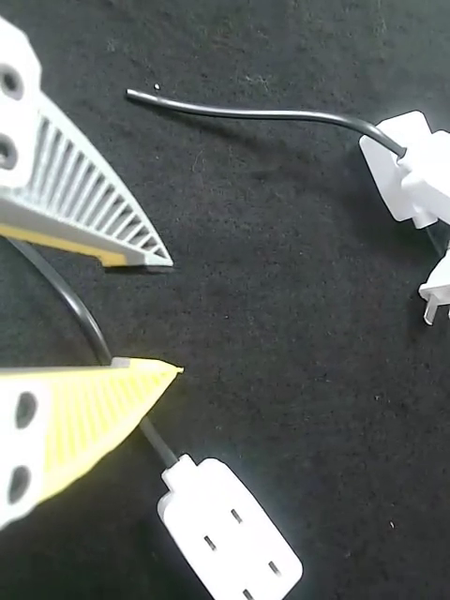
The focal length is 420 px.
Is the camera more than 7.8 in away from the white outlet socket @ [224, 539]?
no

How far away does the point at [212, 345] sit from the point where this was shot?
About 6.2 in from the camera.

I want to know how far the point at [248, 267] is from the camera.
It's roughly 6.6 in from the lens.

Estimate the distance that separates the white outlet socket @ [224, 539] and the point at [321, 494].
Roughly 1.8 in.

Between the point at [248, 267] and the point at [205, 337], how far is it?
About 1.3 in.

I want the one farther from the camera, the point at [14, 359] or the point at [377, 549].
The point at [377, 549], by depth.

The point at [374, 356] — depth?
About 7.0 in from the camera.

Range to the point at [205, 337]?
About 6.2 in from the camera.

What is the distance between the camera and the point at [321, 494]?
I'd estimate 6.2 in.

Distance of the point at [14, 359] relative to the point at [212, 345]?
Best guess: 2.6 in.

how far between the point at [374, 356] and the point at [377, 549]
Estimated: 2.8 in.

